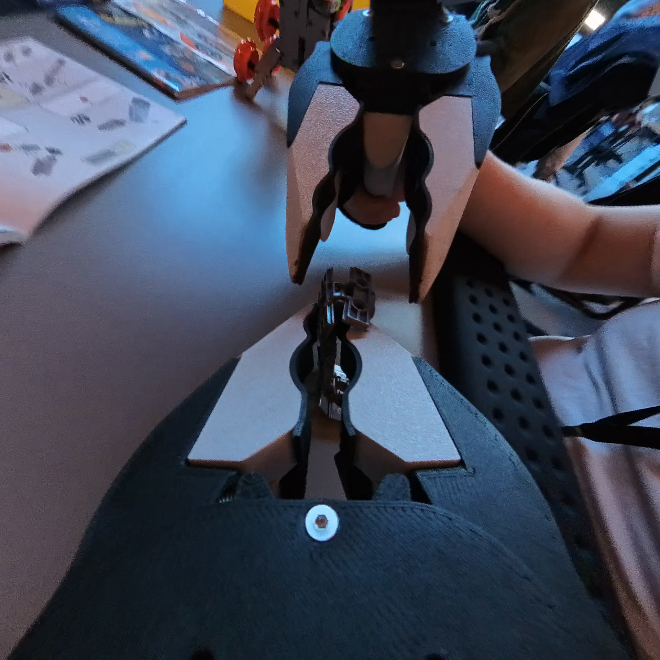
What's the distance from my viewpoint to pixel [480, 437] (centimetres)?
roughly 6.9 centimetres

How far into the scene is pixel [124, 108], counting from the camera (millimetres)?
roughly 231 millimetres

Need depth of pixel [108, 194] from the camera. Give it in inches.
roughly 7.3 inches

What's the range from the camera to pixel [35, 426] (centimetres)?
roughly 11.6 centimetres

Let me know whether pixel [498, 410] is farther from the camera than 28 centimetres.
no

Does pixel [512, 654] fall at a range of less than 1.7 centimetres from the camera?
no

